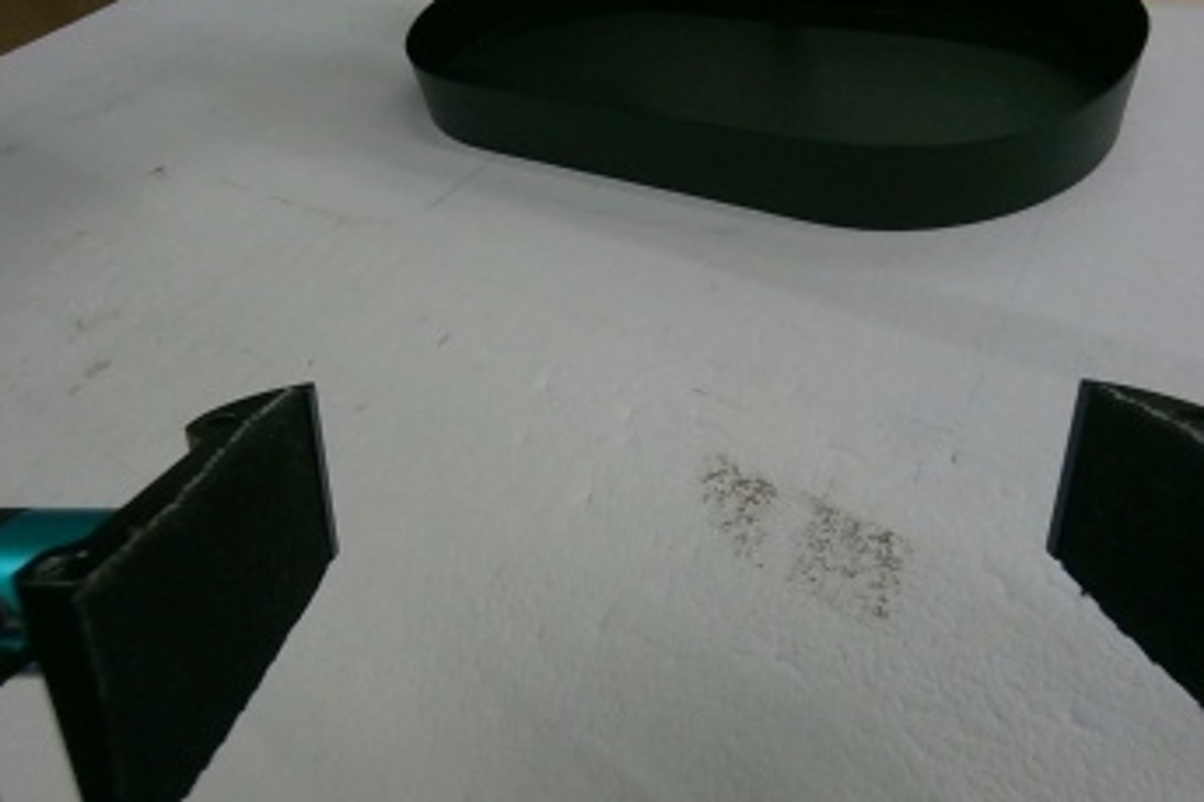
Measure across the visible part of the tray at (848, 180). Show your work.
Physical span: about 25.2 cm
Edges: (425, 96), (1128, 96)
Span in pixels = 1128 - 425 = 703 px
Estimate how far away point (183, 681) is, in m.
0.066
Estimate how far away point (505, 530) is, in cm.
18.6
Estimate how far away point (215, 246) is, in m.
0.304
